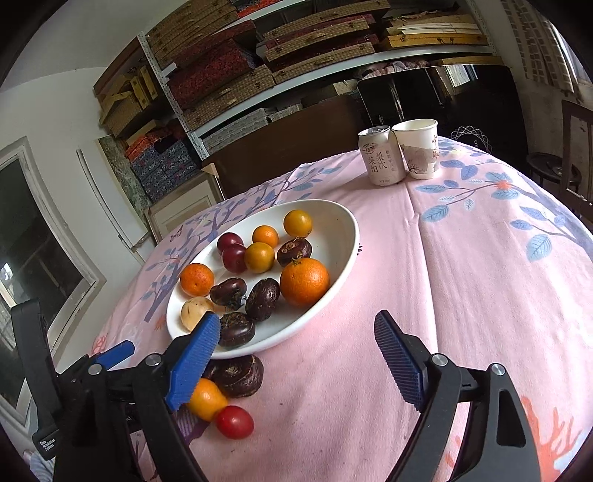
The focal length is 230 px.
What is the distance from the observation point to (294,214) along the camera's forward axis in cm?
29.1

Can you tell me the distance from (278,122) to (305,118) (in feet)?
0.45

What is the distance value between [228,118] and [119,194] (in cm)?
90.2

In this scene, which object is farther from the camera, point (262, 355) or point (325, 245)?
point (325, 245)

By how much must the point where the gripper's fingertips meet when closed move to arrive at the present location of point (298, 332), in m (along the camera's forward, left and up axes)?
(0.067, 0.001, -0.035)

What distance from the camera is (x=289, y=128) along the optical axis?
1011mm

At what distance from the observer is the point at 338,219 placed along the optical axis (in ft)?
0.89

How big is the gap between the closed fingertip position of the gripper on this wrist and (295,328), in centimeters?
3.4

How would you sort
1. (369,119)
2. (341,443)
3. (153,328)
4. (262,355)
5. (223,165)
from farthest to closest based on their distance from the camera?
(223,165)
(369,119)
(153,328)
(262,355)
(341,443)

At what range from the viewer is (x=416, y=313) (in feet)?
0.52

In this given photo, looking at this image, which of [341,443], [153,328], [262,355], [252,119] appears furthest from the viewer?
[252,119]

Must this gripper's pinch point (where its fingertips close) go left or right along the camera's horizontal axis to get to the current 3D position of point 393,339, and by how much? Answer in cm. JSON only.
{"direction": "right", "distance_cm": 3.9}

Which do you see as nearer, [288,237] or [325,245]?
[325,245]

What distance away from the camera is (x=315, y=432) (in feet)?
0.39

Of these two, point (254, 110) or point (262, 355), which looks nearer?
point (262, 355)

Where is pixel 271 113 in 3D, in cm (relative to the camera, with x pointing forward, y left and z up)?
(106.2, 14.5, 74.9)

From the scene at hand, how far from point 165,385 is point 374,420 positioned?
123 mm

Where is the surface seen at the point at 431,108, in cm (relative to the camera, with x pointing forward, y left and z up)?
(167.1, -134.3, 145.5)

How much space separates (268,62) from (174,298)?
1.15 meters

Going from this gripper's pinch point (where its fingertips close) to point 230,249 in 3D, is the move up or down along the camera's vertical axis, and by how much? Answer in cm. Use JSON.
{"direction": "up", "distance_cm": 4.1}

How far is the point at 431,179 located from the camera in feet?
0.95

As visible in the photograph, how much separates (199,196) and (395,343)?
4.345ft

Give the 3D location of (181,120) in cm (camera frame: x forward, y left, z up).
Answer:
(100.5, 65.4, 74.4)

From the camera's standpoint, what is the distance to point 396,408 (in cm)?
11.1

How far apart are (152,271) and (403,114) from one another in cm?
112.3

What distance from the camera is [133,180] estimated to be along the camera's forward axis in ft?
4.16

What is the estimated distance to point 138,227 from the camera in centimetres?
129.9
